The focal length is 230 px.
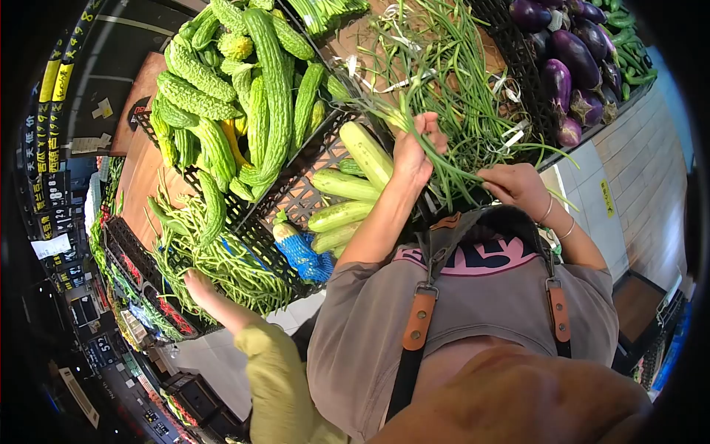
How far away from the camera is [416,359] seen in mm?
174

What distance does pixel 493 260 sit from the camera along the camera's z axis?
0.238 meters

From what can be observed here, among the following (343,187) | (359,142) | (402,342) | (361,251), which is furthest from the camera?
(343,187)

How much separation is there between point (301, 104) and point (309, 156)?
0.165 m

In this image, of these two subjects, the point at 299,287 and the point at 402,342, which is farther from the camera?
the point at 299,287

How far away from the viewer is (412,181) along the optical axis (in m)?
0.322

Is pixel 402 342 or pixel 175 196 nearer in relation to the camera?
pixel 402 342

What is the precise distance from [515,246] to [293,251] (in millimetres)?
497

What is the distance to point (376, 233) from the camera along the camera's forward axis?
14.04 inches

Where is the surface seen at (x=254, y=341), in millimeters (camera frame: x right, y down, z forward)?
(-216, 246, 405)

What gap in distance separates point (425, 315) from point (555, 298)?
0.490ft

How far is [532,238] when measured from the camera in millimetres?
210

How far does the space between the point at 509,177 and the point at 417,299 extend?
21.3 cm

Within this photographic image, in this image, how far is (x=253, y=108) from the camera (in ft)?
1.106

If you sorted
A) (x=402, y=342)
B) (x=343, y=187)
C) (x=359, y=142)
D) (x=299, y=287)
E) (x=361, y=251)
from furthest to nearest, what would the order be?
1. (x=299, y=287)
2. (x=343, y=187)
3. (x=359, y=142)
4. (x=361, y=251)
5. (x=402, y=342)

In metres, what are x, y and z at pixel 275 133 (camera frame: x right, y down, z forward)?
(-0.145, -0.166, 0.365)

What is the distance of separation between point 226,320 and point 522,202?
0.651m

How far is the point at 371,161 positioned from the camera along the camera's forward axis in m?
0.429

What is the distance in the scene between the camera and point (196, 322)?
80.6 centimetres

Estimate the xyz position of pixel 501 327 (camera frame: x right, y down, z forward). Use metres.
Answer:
(0.136, 0.095, 0.166)

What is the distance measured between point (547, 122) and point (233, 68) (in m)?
0.672

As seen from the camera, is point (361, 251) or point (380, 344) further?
point (361, 251)

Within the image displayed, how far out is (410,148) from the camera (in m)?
0.308
